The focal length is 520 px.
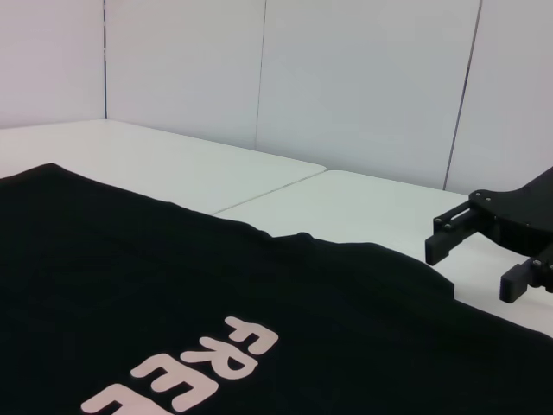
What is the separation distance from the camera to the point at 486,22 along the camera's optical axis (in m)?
0.763

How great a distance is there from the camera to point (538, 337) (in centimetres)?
40.0

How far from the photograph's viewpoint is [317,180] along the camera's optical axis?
839 mm

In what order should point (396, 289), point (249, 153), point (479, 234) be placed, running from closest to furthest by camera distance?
point (396, 289) → point (479, 234) → point (249, 153)

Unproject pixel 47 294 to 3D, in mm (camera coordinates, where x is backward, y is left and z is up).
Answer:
(-413, 173, -65)

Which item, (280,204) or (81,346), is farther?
(280,204)

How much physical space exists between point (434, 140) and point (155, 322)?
1.997ft

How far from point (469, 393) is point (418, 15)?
2.080ft

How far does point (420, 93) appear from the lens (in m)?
0.833

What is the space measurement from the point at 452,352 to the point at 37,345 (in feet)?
0.911

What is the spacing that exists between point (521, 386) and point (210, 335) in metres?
0.205

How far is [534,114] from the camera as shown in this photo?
767mm

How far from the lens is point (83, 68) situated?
1053 mm

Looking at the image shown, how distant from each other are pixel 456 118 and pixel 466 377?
1.832 ft

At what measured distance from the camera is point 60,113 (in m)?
1.043

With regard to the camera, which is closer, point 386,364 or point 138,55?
point 386,364

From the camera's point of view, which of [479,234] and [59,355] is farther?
[479,234]

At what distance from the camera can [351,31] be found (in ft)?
2.814

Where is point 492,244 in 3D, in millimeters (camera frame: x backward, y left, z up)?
(-620, -258, -40)

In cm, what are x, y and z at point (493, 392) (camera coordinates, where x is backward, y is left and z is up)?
(-33.2, -13.9, -11.4)

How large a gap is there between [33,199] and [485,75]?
0.641m

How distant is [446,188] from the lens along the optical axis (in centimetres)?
84.6

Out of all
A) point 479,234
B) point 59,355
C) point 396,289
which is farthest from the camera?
point 479,234
